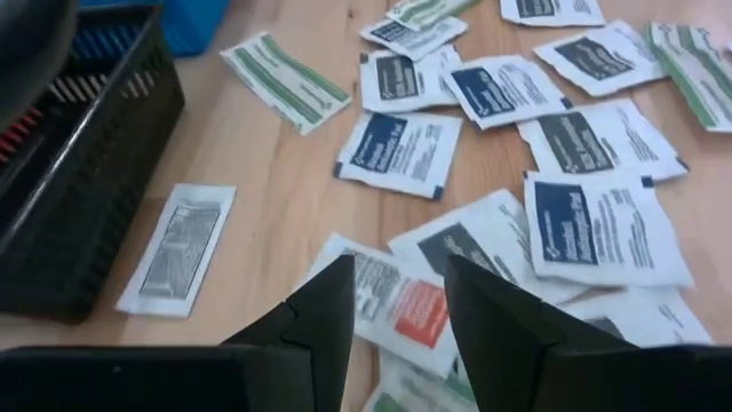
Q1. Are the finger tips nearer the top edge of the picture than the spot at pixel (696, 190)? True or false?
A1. False.

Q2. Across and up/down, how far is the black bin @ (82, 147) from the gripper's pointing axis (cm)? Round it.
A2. You'd move 11 centimeters left and 3 centimeters up.

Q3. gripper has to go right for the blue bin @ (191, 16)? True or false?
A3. false

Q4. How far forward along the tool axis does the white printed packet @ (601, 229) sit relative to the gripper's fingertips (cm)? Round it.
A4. About 3 centimeters along the axis.

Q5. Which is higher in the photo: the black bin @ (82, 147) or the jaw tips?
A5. The black bin @ (82, 147) is higher in the photo.

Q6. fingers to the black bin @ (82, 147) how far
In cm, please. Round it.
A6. 12 centimeters.

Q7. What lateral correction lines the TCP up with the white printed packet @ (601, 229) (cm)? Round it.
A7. I'd say 8 centimeters right.

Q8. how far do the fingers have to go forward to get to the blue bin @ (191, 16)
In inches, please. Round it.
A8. 6 inches more.

